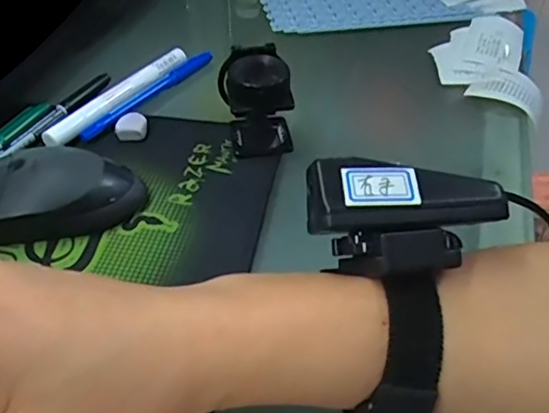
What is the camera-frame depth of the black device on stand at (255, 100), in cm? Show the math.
Edge pixels: (249, 47), (264, 155)
True size parallel to the image plane ≈ 7.2 cm
Size in the image = sqrt((264 - 249)^2 + (155 - 47)^2) = 109 px
Focal length ≈ 540 px
Distance = focal length * true size / size in the image = 540 * 7.2 / 109 = 35.7 cm
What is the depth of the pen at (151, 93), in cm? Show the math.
Edge pixels: (81, 139), (211, 53)
True size parallel to the image plane ≈ 11.8 cm
Size in the image = sqrt((211 - 81)^2 + (139 - 53)^2) = 156 px
Distance = focal length * true size / size in the image = 540 * 11.8 / 156 = 40.8 cm
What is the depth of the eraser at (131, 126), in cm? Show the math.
Edge pixels: (114, 126), (147, 126)
True size parallel to the image plane ≈ 2.3 cm
Size in the image = 147 - 114 = 33 px
Distance = focal length * true size / size in the image = 540 * 2.3 / 33 = 37.6 cm
